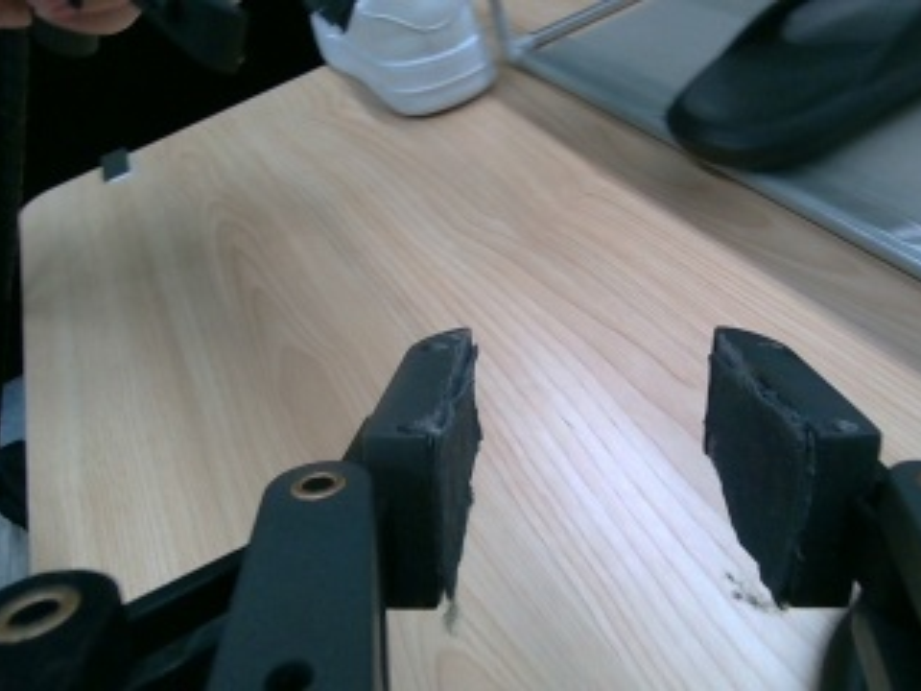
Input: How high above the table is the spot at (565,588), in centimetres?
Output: 0.0 centimeters.
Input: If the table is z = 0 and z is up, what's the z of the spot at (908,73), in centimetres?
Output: 3.0 centimeters.
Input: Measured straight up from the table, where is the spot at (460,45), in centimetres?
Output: 3.7 centimeters.
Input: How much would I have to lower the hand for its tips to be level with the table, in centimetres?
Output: 11.6 centimeters.
